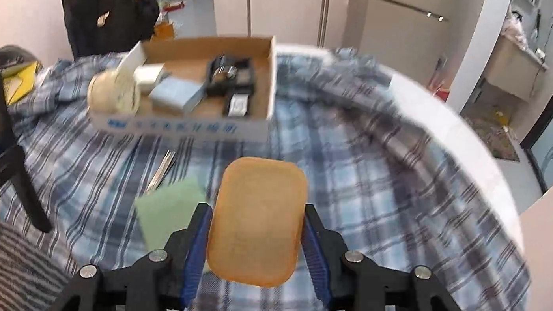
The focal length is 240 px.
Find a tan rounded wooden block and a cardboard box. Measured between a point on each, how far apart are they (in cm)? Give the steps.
Tan rounded wooden block: at (258, 210), depth ≈ 10.8 cm
Cardboard box: at (184, 57), depth ≈ 39.4 cm
Difference in the image plane ≈ 22.3 cm
Depth difference = 39.4 - 10.8 = 28.6 cm
Distance = √(difference in the image plane² + depth difference²) = √(22.3² + 28.6²) = 36.3 cm
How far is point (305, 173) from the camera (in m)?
0.25
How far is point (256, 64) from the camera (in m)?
0.37
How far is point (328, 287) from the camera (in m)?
0.07
